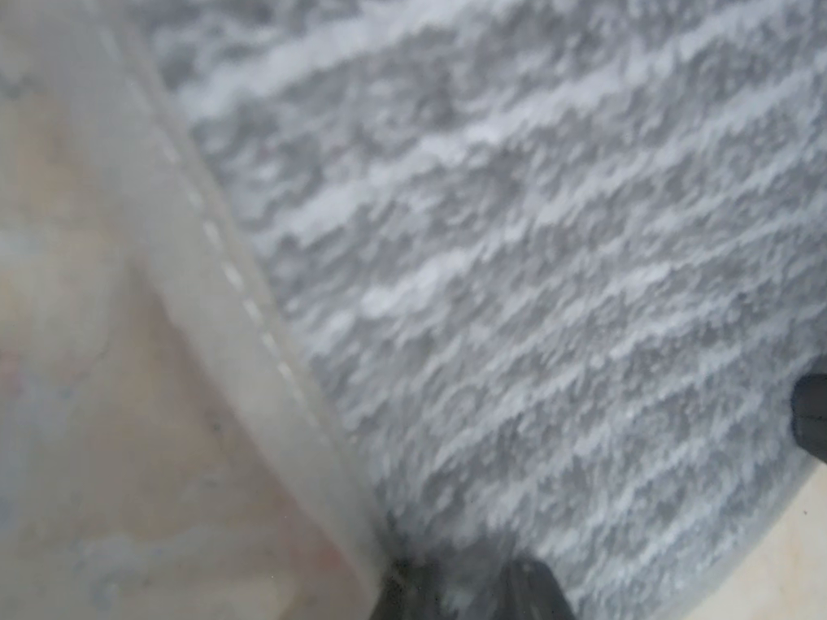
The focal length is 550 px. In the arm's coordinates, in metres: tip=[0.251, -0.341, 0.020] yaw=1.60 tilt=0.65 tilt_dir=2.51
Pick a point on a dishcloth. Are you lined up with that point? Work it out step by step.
Dishcloth: at (516, 188)
Where the gripper would land if lowered vertically: (443, 559)
Offset right in the picture ≈ -0.002 m
Offset up in the picture ≈ 0.057 m
Picture right, in the arm's axes = (cos(yaw), sin(yaw)) = (cos(1.60), sin(1.60)) = (-0.029, 1.000)
Picture up, in the arm's axes = (-sin(yaw), cos(yaw)) = (-1.000, -0.029)
Move = offset right · picture right + offset up · picture up = -0.002 · (-0.029, 1.000) + 0.057 · (-1.000, -0.029) = (-0.057, -0.004) m
Goal = tip + move = (0.251, -0.341) + (-0.057, -0.004) = (0.194, -0.345) m
Length of the move = √((-0.057)² + (-0.004)²) = 0.057 m
Lined up (within 0.02 m)? 0.057 ≥ 0.02, so no
